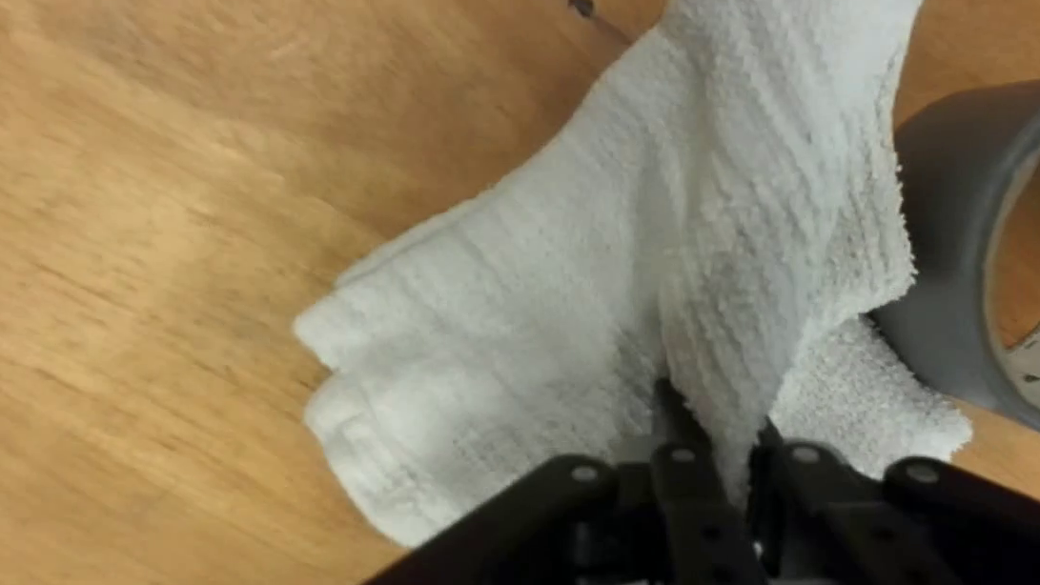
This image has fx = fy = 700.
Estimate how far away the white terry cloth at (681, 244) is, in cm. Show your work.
Real span ≈ 13.3 cm
Endpoints: (328, 295), (899, 213)
Span in the image = √((899 - 328)² + (295 - 213)²) = 577 px
Depth = focal length × real span / span in the image = 700 × 13.3 / 577 = 16.1 cm
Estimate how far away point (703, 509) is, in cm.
10.4
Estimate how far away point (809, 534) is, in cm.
10.9
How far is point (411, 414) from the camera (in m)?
0.171
